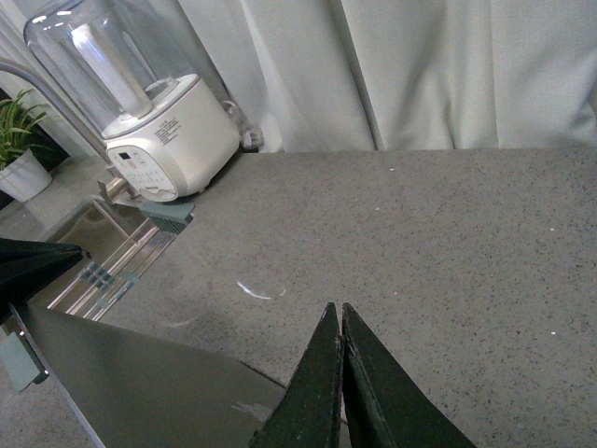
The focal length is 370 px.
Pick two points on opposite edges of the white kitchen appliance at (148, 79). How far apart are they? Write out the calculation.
True size ≈ 21.9 cm
Edge pixels: (90, 122), (184, 54)
Apparent size = √((184 - 90)² + (122 - 54)²) = 116 px
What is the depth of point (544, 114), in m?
0.383
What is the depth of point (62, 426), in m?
0.446
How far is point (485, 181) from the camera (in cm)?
42.0
